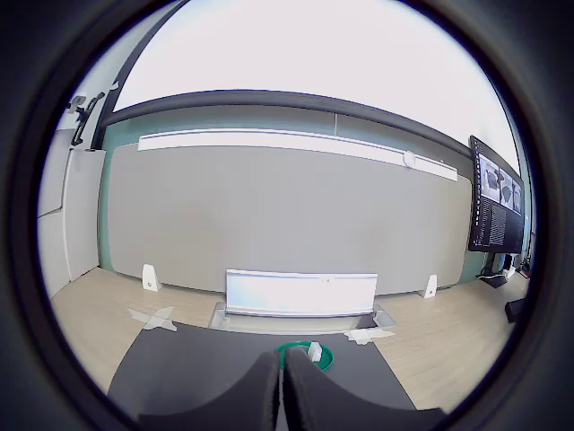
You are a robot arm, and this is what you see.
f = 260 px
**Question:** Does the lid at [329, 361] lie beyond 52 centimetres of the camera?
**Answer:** No

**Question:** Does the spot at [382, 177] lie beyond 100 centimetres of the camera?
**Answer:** No

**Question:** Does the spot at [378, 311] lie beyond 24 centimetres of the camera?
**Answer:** Yes

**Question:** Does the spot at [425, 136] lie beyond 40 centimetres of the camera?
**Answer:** Yes

